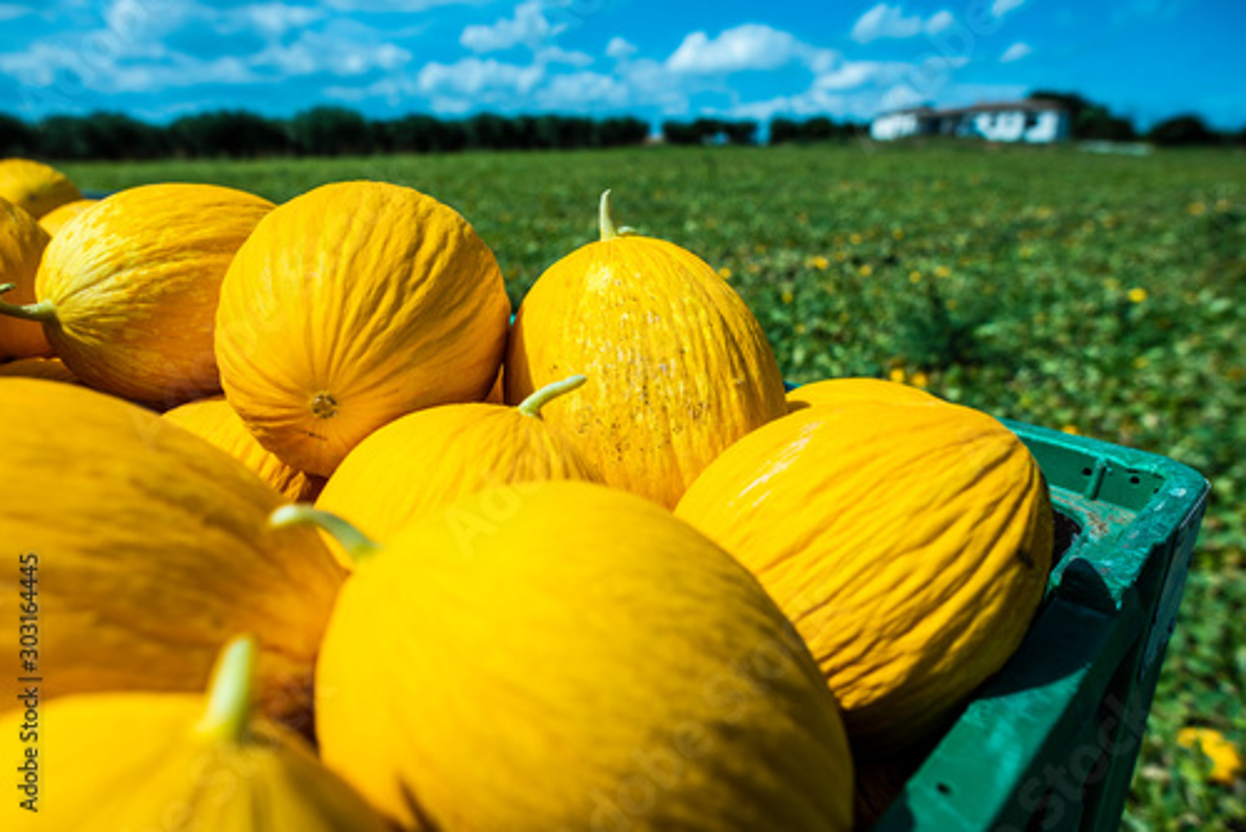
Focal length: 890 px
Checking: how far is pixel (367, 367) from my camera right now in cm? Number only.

51.8

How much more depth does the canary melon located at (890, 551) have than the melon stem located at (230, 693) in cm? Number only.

14.1

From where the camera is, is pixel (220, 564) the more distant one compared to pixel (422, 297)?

No

